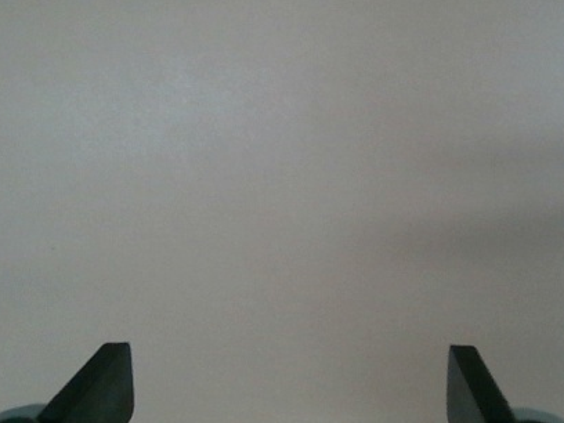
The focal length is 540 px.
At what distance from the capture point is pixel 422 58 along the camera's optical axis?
1.881 feet

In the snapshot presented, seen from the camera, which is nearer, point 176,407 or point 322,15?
point 322,15

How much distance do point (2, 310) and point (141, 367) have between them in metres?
0.183

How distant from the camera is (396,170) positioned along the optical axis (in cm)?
59.5

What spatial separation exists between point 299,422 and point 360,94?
394 mm

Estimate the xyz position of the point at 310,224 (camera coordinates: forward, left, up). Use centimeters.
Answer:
(61.8, -3.3, -1.4)

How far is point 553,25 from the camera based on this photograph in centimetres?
55.1

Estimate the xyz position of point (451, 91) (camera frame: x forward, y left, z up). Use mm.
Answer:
(575, -188, 133)

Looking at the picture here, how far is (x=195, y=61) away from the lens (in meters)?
0.605

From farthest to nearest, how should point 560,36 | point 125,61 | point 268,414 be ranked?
point 268,414 → point 125,61 → point 560,36

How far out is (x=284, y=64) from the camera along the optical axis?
0.593m

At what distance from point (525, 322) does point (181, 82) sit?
1.579ft

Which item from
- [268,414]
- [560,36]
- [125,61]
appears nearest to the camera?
[560,36]

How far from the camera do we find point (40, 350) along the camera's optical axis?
685mm

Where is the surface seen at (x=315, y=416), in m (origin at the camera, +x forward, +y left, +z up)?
(0.655, -0.041, -0.244)

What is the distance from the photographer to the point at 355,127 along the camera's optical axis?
0.594m

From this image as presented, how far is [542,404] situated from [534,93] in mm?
362

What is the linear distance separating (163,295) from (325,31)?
0.360 m

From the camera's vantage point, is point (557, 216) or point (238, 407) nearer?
point (557, 216)

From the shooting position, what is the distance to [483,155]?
58.1 cm

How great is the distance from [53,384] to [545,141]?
0.651m

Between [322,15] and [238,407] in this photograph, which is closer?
[322,15]

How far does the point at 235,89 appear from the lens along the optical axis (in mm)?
604
